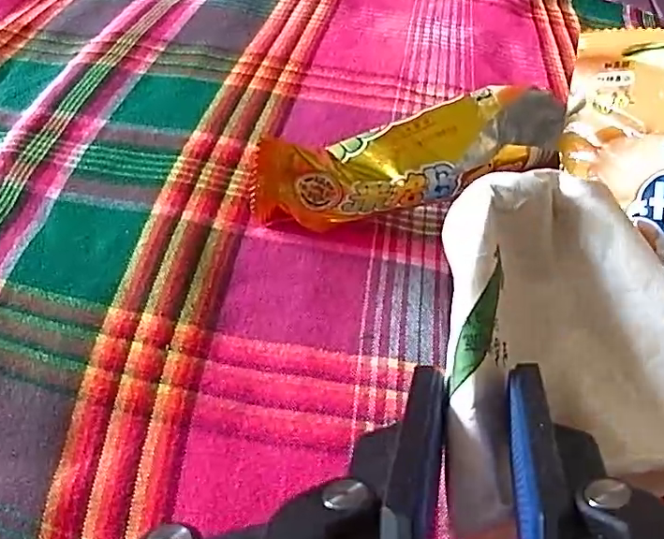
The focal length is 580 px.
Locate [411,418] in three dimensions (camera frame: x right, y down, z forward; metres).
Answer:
(0.013, 0.026, 0.099)

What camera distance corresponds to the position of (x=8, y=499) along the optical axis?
114mm

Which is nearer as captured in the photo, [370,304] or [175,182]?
[370,304]

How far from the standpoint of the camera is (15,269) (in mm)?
155

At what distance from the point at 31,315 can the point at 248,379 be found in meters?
0.066

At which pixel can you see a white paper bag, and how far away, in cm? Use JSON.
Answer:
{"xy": [575, 330], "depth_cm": 12.6}

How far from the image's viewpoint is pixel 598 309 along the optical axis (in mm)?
127

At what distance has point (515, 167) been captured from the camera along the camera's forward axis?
0.579ft

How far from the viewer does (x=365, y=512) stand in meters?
0.078

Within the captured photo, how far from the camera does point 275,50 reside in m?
0.241

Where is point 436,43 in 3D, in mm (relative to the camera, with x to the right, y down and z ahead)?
(47, -109, 259)

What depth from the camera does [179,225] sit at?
0.172 meters

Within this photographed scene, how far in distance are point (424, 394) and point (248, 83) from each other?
0.161m

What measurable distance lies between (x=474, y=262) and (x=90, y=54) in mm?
197

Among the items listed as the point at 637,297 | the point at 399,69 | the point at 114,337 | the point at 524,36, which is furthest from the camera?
the point at 524,36

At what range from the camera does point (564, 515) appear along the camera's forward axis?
7.1cm

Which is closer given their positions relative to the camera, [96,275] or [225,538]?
[225,538]

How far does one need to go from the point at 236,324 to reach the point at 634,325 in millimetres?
102

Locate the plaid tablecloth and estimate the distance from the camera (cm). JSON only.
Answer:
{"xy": [107, 246], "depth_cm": 16.4}

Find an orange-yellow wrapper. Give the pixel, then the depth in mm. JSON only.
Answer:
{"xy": [406, 171], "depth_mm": 164}
